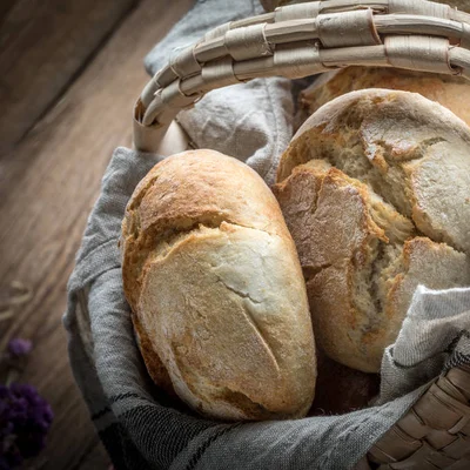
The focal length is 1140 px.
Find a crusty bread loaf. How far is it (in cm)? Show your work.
Position in the image: (384, 214)
Endpoints: (351, 367), (410, 94)
Apparent size = √((410 − 351)² + (367 − 94)²) = 279 px
Real size ≈ 13.0 cm
Depth = focal length × real size / apparent size = 1140 × 13.0 / 279 = 53.1 cm
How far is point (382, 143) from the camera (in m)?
0.54
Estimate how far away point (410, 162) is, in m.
0.53
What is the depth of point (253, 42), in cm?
52.2
